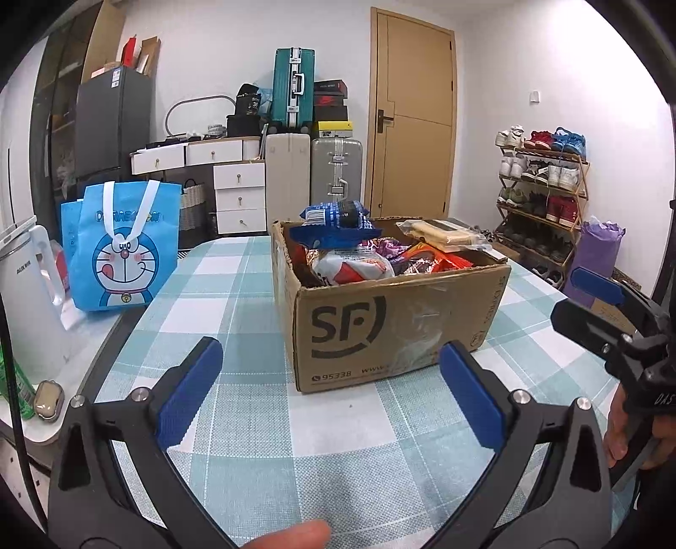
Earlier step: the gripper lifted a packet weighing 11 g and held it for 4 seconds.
Prompt: In terms of depth, which comes first from the camera: the pale wafer pack seen at 444,232 or the blue cookie packet seen at 336,222? Tell me briefly.
Response: The closer one is the blue cookie packet.

Prompt: How far is the shoe rack seen at 545,194 from me, looking through this camera, in centimeters? Use a full sentence.
Response: The camera is 132.1 centimeters from the shoe rack seen at 545,194.

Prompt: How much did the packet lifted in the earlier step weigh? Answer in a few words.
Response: 11 g

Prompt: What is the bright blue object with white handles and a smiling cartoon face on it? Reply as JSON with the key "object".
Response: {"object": "bag"}

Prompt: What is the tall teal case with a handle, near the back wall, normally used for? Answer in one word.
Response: Travel

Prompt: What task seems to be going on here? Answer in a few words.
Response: Packing or unpacking packaged items

